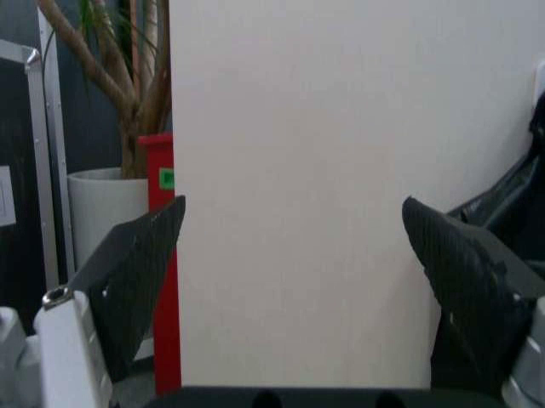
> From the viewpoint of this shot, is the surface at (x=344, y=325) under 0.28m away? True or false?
false
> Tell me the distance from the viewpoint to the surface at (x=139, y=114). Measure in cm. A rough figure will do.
It's 92cm away.
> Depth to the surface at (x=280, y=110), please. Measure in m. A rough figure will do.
Its depth is about 0.48m.
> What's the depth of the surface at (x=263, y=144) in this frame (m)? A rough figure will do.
Roughly 0.49m from the viewpoint.
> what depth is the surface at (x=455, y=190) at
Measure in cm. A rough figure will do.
The surface at (x=455, y=190) sits about 42cm away.
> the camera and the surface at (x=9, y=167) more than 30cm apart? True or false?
true
